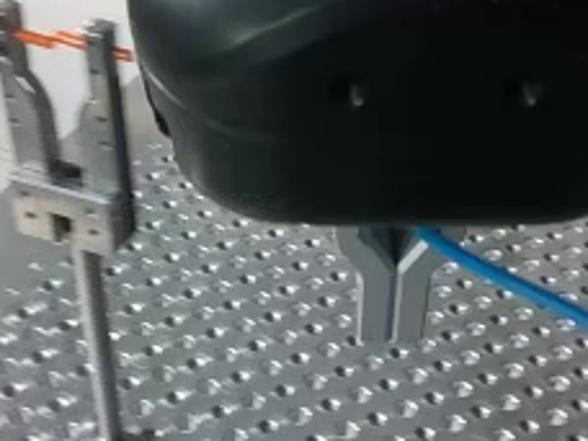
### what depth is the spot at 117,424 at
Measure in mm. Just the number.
286

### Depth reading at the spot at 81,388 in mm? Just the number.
320

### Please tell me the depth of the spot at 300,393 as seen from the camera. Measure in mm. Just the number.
324

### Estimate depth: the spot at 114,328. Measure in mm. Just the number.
348

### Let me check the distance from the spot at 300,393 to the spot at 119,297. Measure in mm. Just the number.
99

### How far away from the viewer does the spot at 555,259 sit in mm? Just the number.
411

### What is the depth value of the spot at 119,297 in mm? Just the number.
364

